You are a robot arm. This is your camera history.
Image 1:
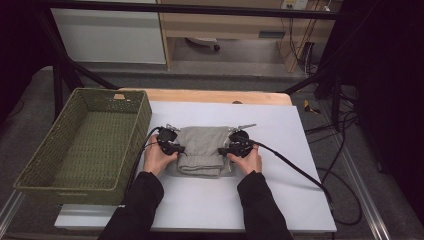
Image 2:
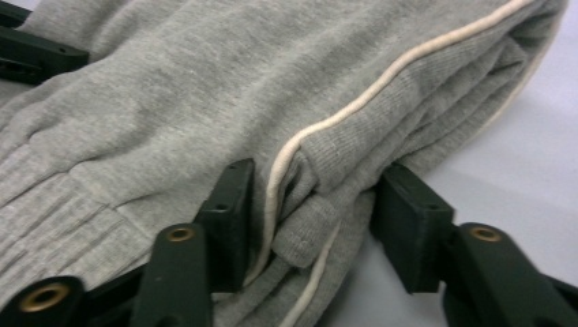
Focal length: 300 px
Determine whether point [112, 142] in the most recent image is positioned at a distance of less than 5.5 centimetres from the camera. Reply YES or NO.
NO
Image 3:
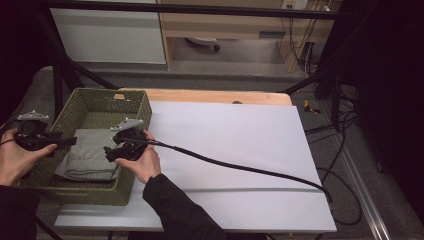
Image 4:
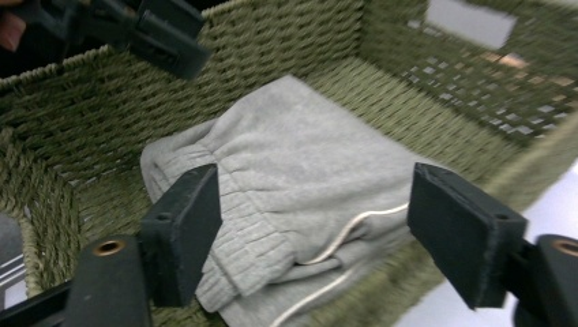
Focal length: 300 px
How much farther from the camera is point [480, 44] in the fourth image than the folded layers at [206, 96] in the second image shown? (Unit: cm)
16.6 centimetres
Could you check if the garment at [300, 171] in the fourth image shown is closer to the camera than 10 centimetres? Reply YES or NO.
NO
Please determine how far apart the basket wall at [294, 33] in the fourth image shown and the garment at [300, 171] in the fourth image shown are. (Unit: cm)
16.7 centimetres
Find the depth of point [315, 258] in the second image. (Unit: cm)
7.6 centimetres
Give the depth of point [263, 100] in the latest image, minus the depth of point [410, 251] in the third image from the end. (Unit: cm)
23.5 centimetres
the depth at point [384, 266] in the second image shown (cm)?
10.2 centimetres
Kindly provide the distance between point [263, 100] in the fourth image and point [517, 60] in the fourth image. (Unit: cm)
22.5 centimetres
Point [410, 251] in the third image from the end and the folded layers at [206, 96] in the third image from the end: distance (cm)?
7.5 centimetres
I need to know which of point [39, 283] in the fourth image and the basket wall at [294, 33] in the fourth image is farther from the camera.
the basket wall at [294, 33] in the fourth image
